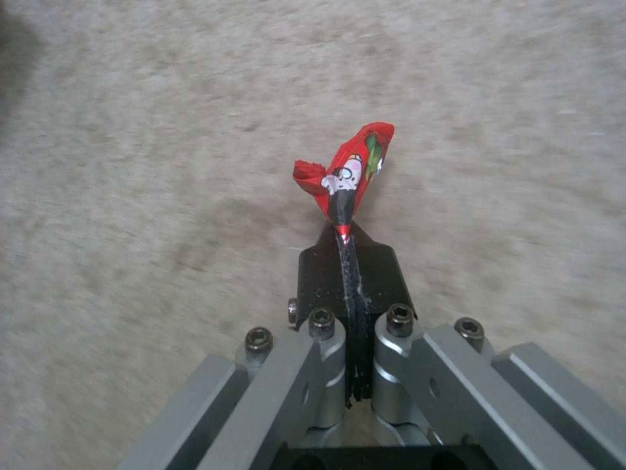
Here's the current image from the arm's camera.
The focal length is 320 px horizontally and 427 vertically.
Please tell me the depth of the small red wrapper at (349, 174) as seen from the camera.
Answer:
13.0 cm
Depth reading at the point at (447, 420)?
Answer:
7.5 cm
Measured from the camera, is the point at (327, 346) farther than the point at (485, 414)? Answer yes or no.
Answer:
yes
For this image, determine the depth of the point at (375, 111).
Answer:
16.8 cm
